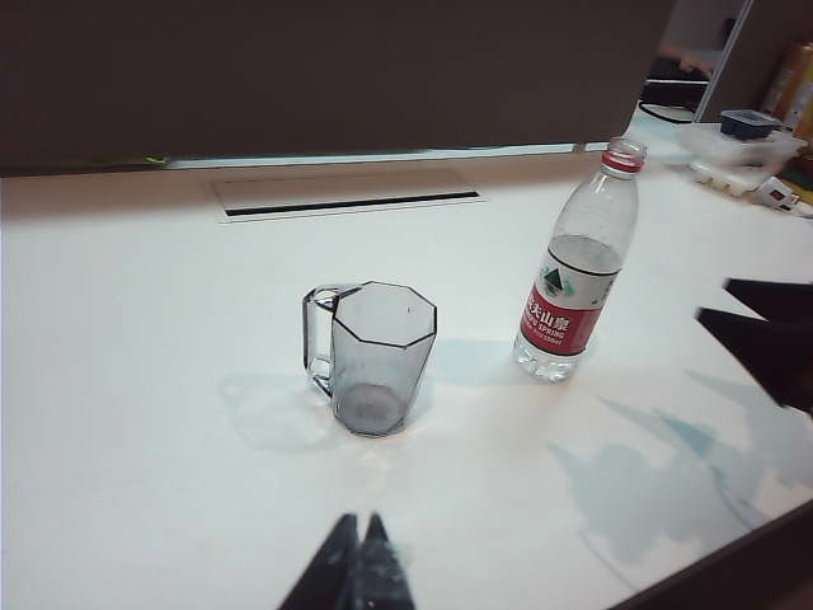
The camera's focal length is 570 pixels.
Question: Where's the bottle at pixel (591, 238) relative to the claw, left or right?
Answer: Right.

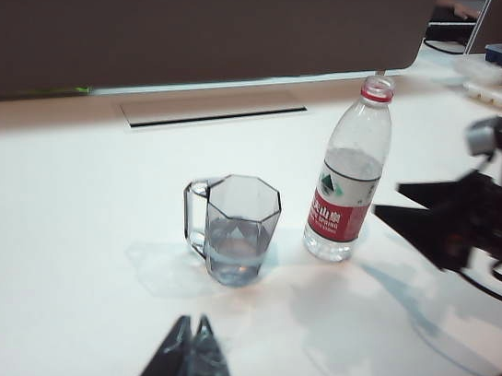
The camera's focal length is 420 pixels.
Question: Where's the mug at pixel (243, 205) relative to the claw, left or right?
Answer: Right.

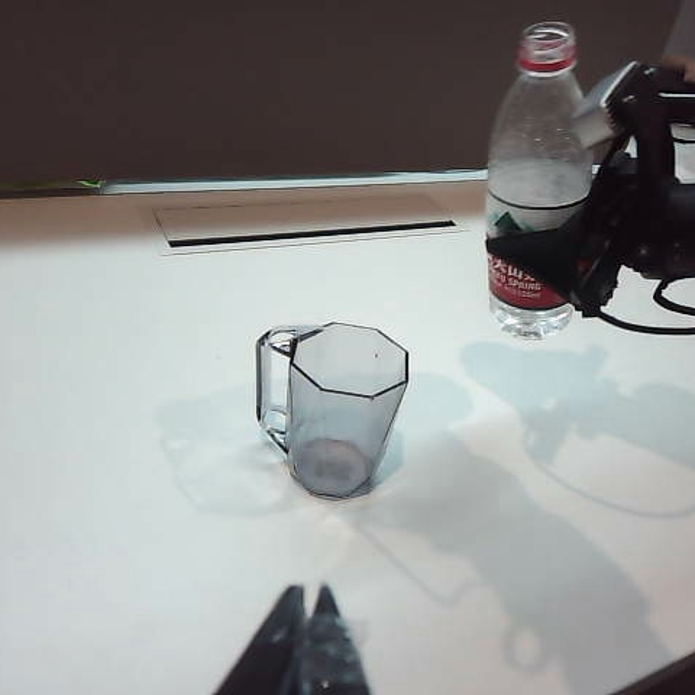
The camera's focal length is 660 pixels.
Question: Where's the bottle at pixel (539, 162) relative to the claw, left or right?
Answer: Right.

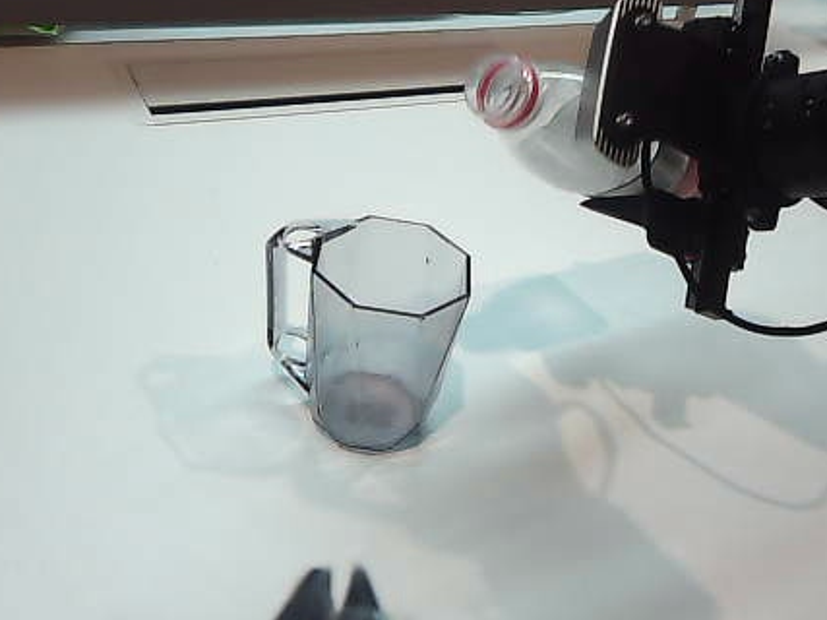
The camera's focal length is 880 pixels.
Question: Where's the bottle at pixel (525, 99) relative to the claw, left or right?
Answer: Right.

